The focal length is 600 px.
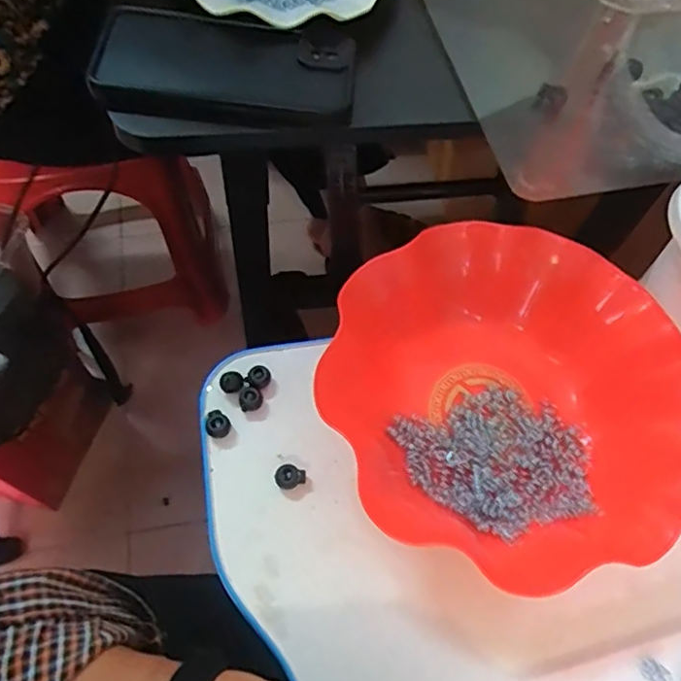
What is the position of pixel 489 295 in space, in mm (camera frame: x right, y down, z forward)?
(106, -32, 422)

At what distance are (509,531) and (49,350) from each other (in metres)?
0.665

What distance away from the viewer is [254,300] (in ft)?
1.911

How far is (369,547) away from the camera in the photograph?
0.360 m

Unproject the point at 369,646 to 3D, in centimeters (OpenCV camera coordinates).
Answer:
(1.7, 17.5, 33.6)

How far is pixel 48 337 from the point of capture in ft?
2.573

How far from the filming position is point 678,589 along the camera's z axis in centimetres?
35.8

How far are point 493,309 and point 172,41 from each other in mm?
280

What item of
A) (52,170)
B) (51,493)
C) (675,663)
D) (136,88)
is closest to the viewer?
(675,663)

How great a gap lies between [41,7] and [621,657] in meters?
0.766

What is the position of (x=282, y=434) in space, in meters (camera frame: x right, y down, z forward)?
(-0.039, 0.063, 0.394)

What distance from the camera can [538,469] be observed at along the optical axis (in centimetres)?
38.3

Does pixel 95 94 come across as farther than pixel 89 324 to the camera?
No

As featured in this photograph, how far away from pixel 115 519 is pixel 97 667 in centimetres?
75.4

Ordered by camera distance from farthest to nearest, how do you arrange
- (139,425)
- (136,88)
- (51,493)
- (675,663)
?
(139,425)
(51,493)
(136,88)
(675,663)

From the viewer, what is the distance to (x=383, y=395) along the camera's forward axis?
1.265 feet

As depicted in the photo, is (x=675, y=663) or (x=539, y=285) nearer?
(x=675, y=663)

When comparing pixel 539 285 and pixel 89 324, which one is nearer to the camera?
pixel 539 285

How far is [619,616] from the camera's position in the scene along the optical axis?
0.349m

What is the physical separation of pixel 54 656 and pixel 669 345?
0.390 m

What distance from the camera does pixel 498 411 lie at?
403mm

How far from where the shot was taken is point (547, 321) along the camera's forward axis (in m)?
0.414

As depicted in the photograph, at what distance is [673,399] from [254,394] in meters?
0.262
